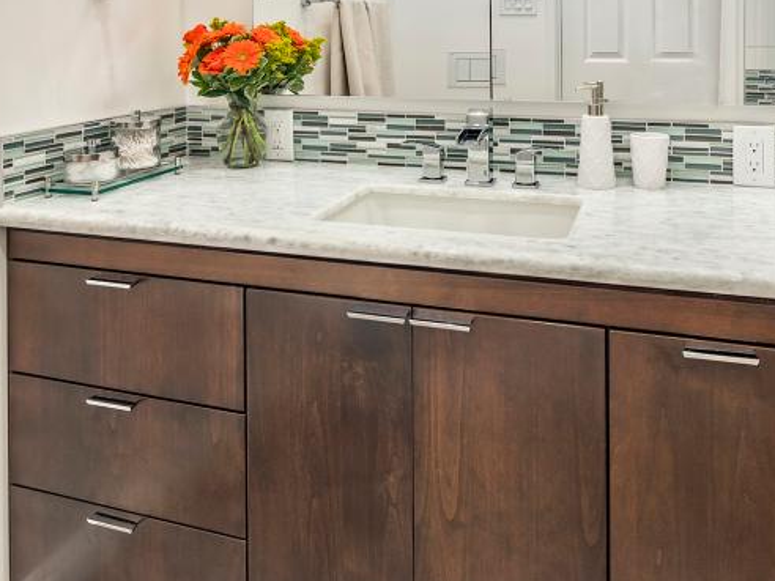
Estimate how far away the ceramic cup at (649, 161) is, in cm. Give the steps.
Endpoints: (649, 131), (649, 190)
Real span: about 13.0 cm
Apparent span = 190 - 131 = 59 px
Focal length: about 850 px
Depth = focal length * real span / apparent span = 850 * 13.0 / 59 = 187.3 cm
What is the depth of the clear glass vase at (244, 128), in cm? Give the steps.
Endpoints: (241, 97), (241, 168)
Real span: about 18.0 cm
Apparent span = 168 - 97 = 71 px
Depth = focal length * real span / apparent span = 850 * 18.0 / 71 = 215.5 cm
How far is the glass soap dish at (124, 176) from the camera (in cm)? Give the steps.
Endpoints: (48, 190), (184, 168)
Real span: about 30.1 cm
Apparent span = sqrt((184 - 48)^2 + (190 - 168)^2) = 138 px
Depth = focal length * real span / apparent span = 850 * 30.1 / 138 = 185.4 cm
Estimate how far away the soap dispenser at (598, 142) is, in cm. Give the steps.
Endpoints: (596, 81), (596, 190)
Real span: about 24.2 cm
Apparent span = 190 - 81 = 109 px
Depth = focal length * real span / apparent span = 850 * 24.2 / 109 = 188.7 cm
